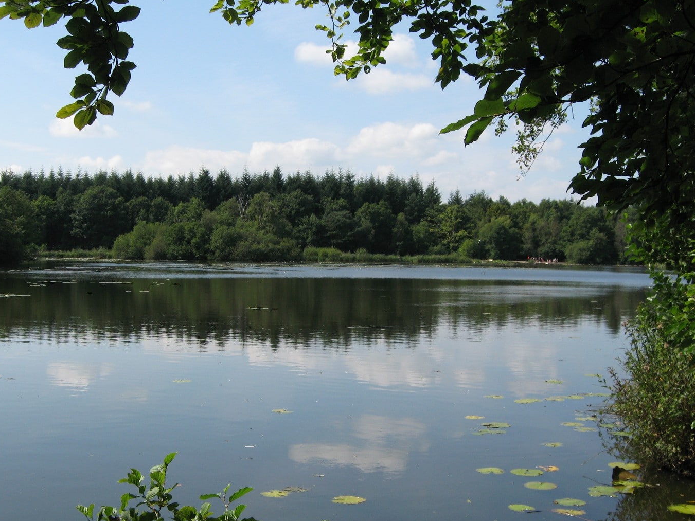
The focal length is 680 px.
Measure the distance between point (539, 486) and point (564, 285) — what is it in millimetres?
39700

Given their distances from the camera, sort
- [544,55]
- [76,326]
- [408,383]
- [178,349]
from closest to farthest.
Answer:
[544,55] → [408,383] → [178,349] → [76,326]

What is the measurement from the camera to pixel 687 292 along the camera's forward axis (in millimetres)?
5989

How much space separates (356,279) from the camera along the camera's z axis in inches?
1782

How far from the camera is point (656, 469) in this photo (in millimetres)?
7379

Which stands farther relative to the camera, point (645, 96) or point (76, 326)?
point (76, 326)

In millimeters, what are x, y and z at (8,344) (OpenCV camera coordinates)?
(-7290, 1814, 14152)

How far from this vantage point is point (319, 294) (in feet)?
98.9

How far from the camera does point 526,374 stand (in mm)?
12946

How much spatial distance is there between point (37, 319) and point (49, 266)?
41.9 metres

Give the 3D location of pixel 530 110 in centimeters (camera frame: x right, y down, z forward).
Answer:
(53, -44, 203)

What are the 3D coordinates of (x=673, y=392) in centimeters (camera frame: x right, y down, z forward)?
(330, 134, 706)

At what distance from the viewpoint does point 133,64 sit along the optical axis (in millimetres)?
2640

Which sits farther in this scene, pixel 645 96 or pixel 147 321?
pixel 147 321

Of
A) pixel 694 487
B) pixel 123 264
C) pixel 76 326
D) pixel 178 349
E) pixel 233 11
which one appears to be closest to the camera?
pixel 233 11

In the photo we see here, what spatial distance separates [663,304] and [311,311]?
17012 millimetres

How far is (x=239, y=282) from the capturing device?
38.2 m

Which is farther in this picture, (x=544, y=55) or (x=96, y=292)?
(x=96, y=292)

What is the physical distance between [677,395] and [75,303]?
21108mm

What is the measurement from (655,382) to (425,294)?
81.4ft

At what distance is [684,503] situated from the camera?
6.43 meters

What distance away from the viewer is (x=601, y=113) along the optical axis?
2.48 metres

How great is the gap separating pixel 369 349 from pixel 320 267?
52532 millimetres
